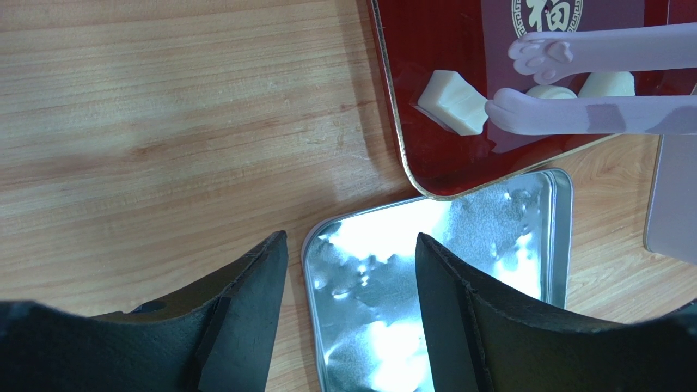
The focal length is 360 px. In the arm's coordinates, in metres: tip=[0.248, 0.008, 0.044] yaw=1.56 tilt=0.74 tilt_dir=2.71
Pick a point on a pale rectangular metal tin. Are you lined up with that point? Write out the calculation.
Pale rectangular metal tin: at (502, 226)
Where the gripper would land if lowered straight down: (329, 224)
Error right in the image: about 0.120 m
Error up in the image: about -0.015 m
Image right, in the arm's axes = (cos(yaw), sin(yaw)) = (cos(1.56), sin(1.56)) = (0.011, 1.000)
Image up, in the arm's axes = (-sin(yaw), cos(yaw)) = (-1.000, 0.011)
Move = error right * image right + error up * image up = 0.120 * (0.011, 1.000) + (-0.015) * (-1.000, 0.011) = (0.016, 0.120) m
Goal = tip + move = (0.248, 0.008) + (0.016, 0.120) = (0.264, 0.128) m
Distance to move = sqrt(0.016^2 + 0.120^2) = 0.121 m
Lined up (within 0.02 m)? 0.121 >= 0.02, so no
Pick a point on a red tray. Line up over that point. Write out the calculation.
Red tray: at (429, 33)
Where the gripper would land if lowered straight down: (329, 224)
Error right in the image: about 0.054 m
Error up in the image: about 0.096 m
Image right, in the arm's axes = (cos(yaw), sin(yaw)) = (cos(1.56), sin(1.56)) = (0.011, 1.000)
Image up, in the arm's axes = (-sin(yaw), cos(yaw)) = (-1.000, 0.011)
Move = error right * image right + error up * image up = 0.054 * (0.011, 1.000) + 0.096 * (-1.000, 0.011) = (-0.095, 0.055) m
Goal = tip + move = (0.248, 0.008) + (-0.095, 0.055) = (0.153, 0.063) m
Distance to move = sqrt((-0.095)^2 + 0.055^2) = 0.110 m
Lined up before moving (within 0.02 m)? 0.110 >= 0.02, so no
